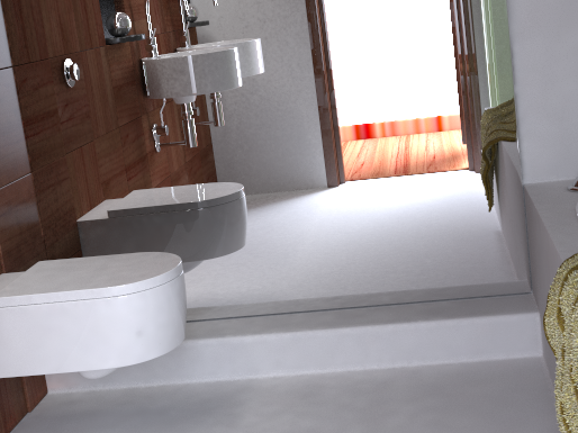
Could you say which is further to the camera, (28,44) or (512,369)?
(28,44)

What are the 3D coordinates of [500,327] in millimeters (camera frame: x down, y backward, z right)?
(309, -2767, 589)

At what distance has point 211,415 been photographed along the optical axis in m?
2.67

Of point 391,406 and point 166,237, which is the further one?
point 166,237

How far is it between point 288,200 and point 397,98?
437 millimetres

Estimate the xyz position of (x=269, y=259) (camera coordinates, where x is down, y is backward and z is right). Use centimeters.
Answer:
(13, -297, -6)

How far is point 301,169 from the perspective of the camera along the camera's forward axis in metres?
2.90

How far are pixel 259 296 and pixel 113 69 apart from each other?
0.80 m

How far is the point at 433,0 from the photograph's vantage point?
8.98 ft

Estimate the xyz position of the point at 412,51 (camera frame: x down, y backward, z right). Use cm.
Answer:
(-46, -278, 35)

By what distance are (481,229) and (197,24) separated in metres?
1.01

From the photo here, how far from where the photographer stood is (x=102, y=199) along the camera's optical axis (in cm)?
300

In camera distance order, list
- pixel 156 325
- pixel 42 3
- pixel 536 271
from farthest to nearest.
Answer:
1. pixel 42 3
2. pixel 536 271
3. pixel 156 325

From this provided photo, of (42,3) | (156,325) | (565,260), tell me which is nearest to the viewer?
(565,260)

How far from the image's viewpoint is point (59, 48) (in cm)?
290

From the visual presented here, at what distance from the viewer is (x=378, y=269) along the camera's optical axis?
2.94 m

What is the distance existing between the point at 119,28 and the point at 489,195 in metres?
1.17

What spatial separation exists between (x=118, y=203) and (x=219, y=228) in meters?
0.31

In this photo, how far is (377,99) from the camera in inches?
111

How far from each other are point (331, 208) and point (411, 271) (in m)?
0.30

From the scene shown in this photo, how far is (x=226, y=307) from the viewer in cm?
302

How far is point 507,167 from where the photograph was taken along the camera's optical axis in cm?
282

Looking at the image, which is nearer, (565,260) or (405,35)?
(565,260)
